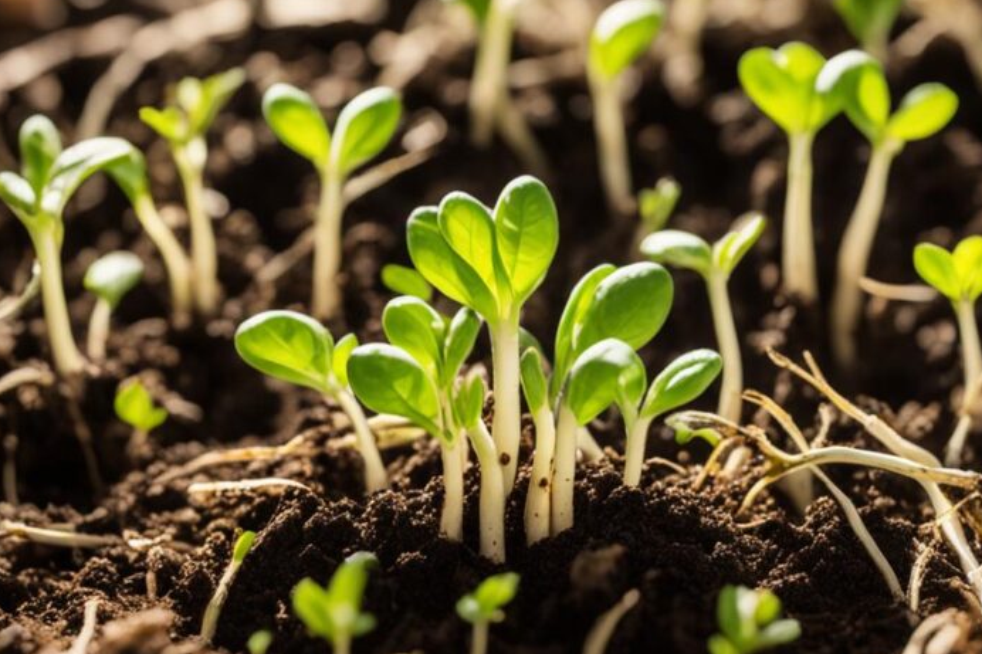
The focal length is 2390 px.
**Question:** How far from the camera would you say the surface at (220, 288) is? Answer in a sentence.
**Answer:** The surface at (220, 288) sits 32.9 cm from the camera.

**Question:** how far away is the thin stem at pixel (859, 254) from the camera in this shot
Answer in a sentence.
**Answer:** The image puts the thin stem at pixel (859, 254) at a depth of 31.6 cm.

**Question:** What's the camera depth reading for the tiny emerging sprout at pixel (887, 146)? Answer in a sentence.
**Answer:** By my estimate, the tiny emerging sprout at pixel (887, 146) is 30.8 cm from the camera.

**Question:** Where along the depth axis is the surface at (348, 475), counting from the camera? Answer in a sentence.
**Answer:** The surface at (348, 475) is at a depth of 29.2 cm.

**Question:** Range to the surface at (898, 588)? Answer in a sentence.
**Answer:** From the viewpoint of this photo, the surface at (898, 588) is 27.0 cm away.

